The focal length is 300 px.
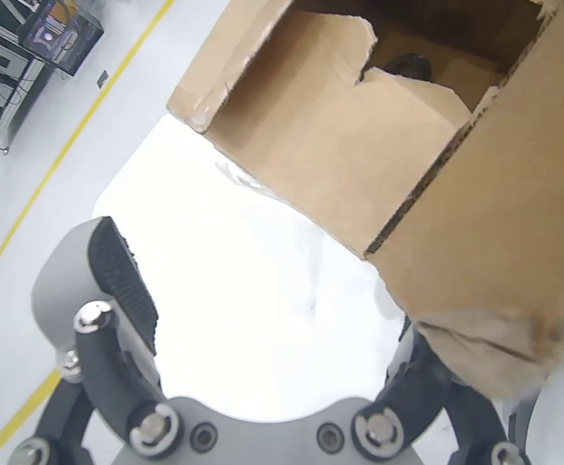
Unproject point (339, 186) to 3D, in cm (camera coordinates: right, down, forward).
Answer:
(3.3, -2.7, 17.5)

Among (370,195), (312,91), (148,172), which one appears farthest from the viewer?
(148,172)

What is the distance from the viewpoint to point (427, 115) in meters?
0.156

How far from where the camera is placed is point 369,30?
177 mm

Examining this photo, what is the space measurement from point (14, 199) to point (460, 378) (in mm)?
3309

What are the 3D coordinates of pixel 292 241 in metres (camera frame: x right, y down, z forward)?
(0.013, 0.011, 0.369)

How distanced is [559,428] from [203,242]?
2.042 ft

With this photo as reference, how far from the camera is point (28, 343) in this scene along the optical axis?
5.897ft

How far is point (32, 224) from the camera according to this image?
82.49 inches

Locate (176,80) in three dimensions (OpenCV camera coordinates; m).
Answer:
(-0.583, -0.842, 1.588)

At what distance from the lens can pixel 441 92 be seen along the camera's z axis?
15.6 cm

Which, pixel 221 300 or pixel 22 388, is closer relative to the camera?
pixel 221 300

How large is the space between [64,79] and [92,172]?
1.264m

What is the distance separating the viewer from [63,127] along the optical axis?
217.4 cm

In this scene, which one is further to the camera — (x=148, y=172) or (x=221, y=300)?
(x=148, y=172)

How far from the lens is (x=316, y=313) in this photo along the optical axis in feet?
1.104

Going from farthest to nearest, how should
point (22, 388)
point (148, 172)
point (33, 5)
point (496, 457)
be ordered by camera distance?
point (33, 5)
point (22, 388)
point (148, 172)
point (496, 457)

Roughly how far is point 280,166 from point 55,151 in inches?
106.22

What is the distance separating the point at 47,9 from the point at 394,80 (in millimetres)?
2964

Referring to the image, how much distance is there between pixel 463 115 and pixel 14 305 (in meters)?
2.809

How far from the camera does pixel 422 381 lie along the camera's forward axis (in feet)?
0.242

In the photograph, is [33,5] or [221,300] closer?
[221,300]

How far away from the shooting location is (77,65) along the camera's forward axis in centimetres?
225.6
